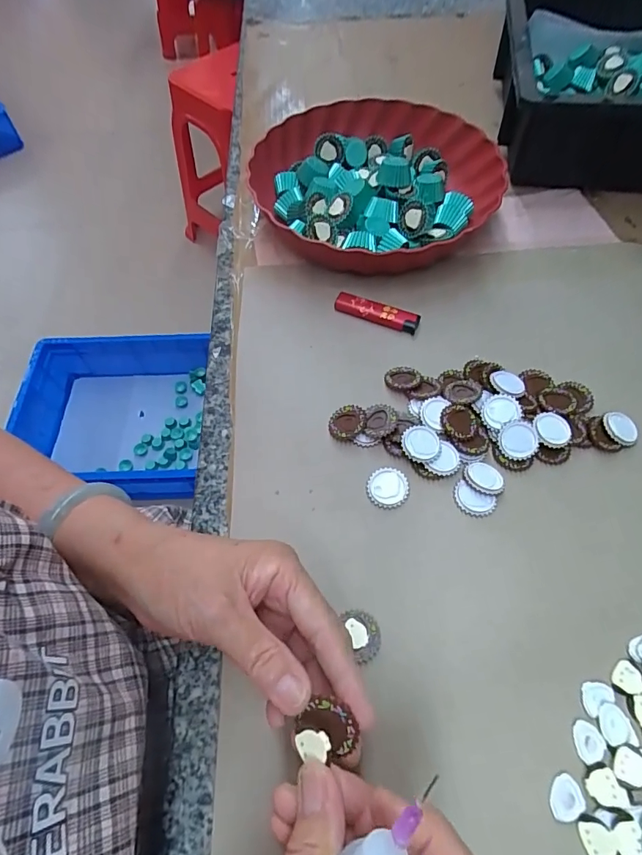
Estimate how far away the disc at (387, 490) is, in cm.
31.4
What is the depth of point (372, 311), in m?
0.39
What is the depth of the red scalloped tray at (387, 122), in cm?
45.2
